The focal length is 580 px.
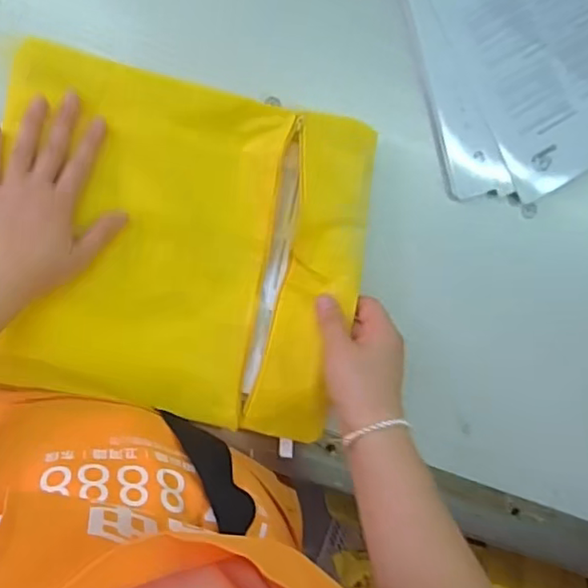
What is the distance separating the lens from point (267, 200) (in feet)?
1.534

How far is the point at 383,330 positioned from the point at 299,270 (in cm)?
7.8

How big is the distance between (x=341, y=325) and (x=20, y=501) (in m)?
0.277

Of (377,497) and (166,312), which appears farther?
(166,312)

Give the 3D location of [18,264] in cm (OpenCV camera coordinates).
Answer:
(-19.5, -2.1, 37.8)

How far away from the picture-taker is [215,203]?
460mm

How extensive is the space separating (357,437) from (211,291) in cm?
15.6

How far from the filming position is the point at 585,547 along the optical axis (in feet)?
2.010

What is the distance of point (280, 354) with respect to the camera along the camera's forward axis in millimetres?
480

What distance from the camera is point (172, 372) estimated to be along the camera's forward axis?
18.35 inches

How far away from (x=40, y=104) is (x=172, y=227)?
0.454 feet

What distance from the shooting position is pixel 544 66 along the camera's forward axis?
1.762 ft

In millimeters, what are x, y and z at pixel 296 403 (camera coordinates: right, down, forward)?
(-5, 87, 477)

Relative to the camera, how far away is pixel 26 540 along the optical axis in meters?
0.229

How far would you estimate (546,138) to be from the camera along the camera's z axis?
543mm

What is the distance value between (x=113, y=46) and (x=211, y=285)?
8.32 inches

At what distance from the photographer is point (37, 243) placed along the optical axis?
1.277ft

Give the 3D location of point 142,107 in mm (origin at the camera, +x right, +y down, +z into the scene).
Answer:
(-118, -143, 429)

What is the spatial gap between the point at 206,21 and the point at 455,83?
210 mm
